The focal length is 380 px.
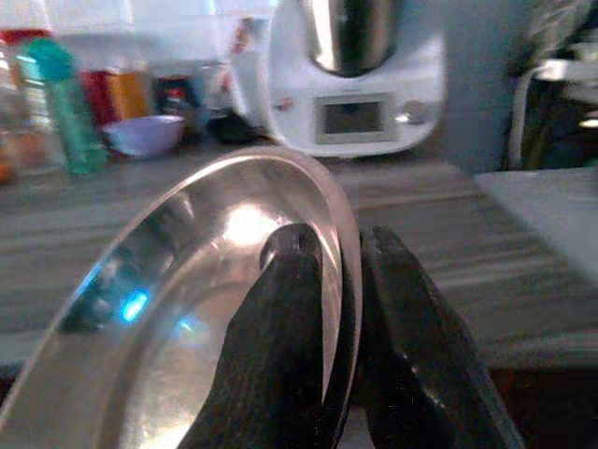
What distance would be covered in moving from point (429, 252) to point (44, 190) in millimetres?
556

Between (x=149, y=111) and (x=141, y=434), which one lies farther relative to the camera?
(x=149, y=111)

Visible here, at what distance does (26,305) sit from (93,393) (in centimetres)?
17.1

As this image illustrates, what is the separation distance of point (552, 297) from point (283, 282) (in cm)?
25.2

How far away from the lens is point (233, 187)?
0.572 ft

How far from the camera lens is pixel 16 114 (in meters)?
0.53

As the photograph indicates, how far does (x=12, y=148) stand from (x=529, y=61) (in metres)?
0.83

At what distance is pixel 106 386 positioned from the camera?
17.4cm

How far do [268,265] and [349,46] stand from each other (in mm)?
566

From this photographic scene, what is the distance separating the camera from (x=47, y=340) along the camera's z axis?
17.4 cm

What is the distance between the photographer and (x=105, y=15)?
79.8 cm

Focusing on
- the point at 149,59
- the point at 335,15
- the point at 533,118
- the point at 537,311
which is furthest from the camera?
the point at 149,59

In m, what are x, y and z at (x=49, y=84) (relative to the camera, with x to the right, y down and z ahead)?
(-0.380, -0.208, 0.572)

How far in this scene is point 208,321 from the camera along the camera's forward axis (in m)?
0.18

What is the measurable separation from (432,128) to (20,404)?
54.4cm

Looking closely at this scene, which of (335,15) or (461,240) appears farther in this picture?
(335,15)

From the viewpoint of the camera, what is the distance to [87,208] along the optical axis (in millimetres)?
487

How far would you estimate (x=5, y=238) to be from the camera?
417 mm

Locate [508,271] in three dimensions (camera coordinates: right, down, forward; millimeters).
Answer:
(158, 38, 281)

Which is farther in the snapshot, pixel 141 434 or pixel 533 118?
pixel 533 118

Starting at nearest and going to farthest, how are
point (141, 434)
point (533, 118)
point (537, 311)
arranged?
point (141, 434), point (537, 311), point (533, 118)

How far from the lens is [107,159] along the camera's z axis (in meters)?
0.68

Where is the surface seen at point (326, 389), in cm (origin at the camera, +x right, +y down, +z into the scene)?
(0.5, 3.1, 6.9)
